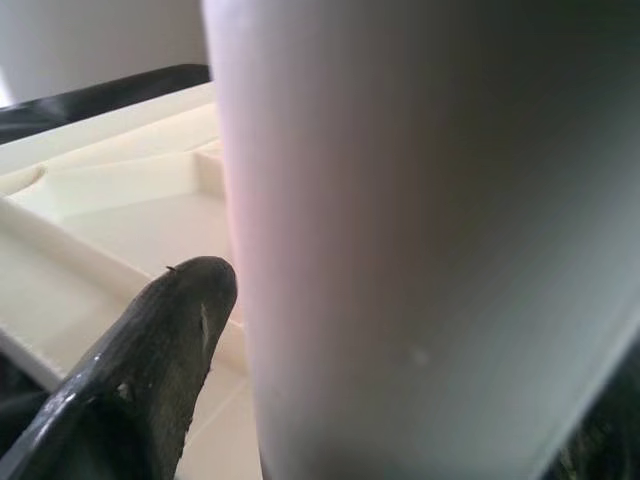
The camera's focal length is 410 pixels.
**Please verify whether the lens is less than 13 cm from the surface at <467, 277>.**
yes

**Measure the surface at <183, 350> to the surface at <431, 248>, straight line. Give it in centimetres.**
4.4

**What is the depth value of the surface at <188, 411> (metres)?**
0.072

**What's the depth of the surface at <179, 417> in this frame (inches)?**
2.7

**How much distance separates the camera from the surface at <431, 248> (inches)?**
2.5

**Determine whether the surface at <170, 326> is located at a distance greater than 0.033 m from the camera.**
yes

